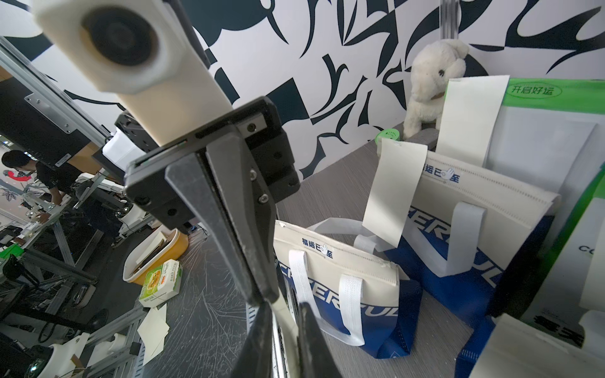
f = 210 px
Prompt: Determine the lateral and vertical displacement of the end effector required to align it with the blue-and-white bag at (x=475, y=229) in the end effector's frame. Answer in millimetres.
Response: Right 202 millimetres and down 52 millimetres.

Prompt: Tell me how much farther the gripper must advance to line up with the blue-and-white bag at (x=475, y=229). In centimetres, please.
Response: About 13.1 centimetres.

